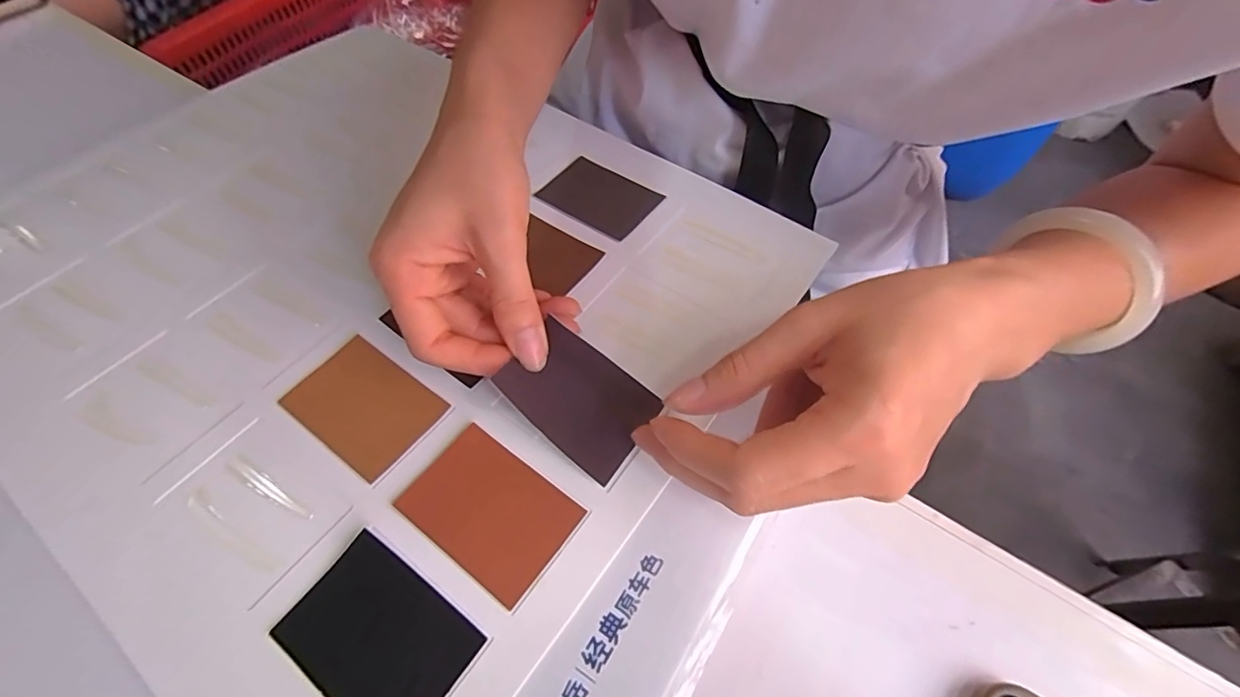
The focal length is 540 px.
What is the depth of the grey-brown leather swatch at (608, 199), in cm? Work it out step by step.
Opposite edges: (534, 194), (665, 198)
Real size ≈ 8.0 cm
Apparent size = √((665 - 534)² + (198 - 194)²) = 131 px
Depth = focal length × real size / apparent size = 540 × 8.0 / 131 = 33.0 cm
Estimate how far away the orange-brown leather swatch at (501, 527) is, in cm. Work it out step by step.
Opposite edges: (433, 461), (549, 562)
Real size ≈ 6.5 cm
Apparent size = √((549 - 433)² + (562 - 461)²) = 154 px
Depth = focal length × real size / apparent size = 540 × 6.5 / 154 = 22.8 cm
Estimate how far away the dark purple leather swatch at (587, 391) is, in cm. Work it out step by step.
Opposite edges: (510, 361), (626, 458)
Real size ≈ 6.8 cm
Apparent size = √((626 - 510)² + (458 - 361)²) = 151 px
Depth = focal length × real size / apparent size = 540 × 6.8 / 151 = 24.3 cm
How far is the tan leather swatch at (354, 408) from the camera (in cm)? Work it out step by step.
Opposite edges: (320, 366), (412, 446)
Real size ≈ 5.8 cm
Apparent size = √((412 - 320)² + (446 - 366)²) = 122 px
Depth = focal length × real size / apparent size = 540 × 5.8 / 122 = 25.7 cm
